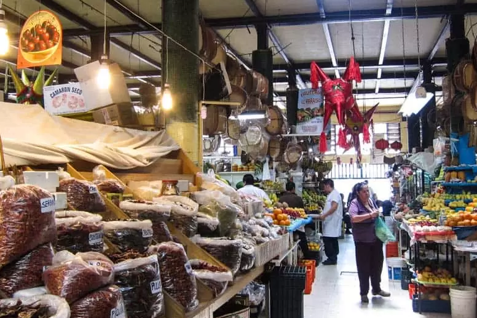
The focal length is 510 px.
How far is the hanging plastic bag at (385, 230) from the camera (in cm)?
676.2
